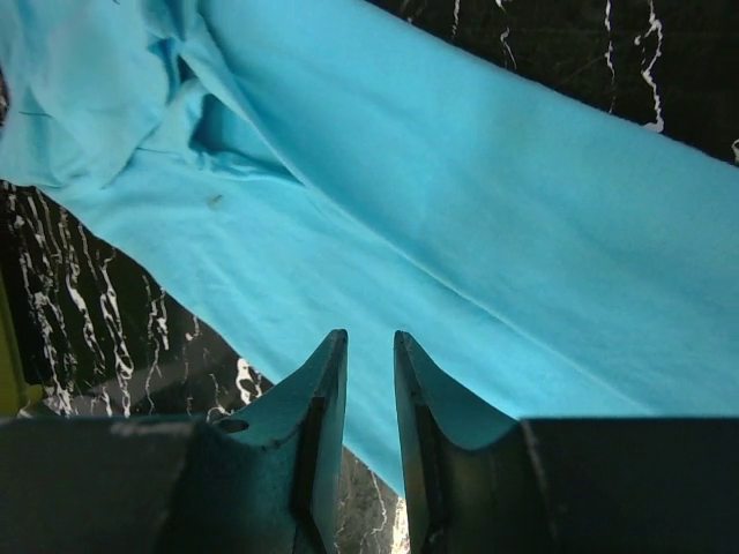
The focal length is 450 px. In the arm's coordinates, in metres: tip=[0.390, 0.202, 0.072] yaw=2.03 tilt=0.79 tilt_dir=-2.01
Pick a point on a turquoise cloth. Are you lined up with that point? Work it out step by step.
Turquoise cloth: at (312, 167)
Spot straight below the gripper: (445, 292)
Error right in the image: about -0.066 m
Error up in the image: about 0.053 m
Image right, in the arm's axes = (cos(yaw), sin(yaw)) = (cos(2.03), sin(2.03)) = (-0.443, 0.896)
Image up, in the arm's axes = (-sin(yaw), cos(yaw)) = (-0.896, -0.443)
Move = error right * image right + error up * image up = -0.066 * (-0.443, 0.896) + 0.053 * (-0.896, -0.443) = (-0.018, -0.083) m
Target = tip + move = (0.390, 0.202) + (-0.018, -0.083) = (0.372, 0.119) m
Length of the move = sqrt((-0.018)^2 + (-0.083)^2) = 0.085 m
Lined up (within 0.02 m)? 0.085 >= 0.02, so no
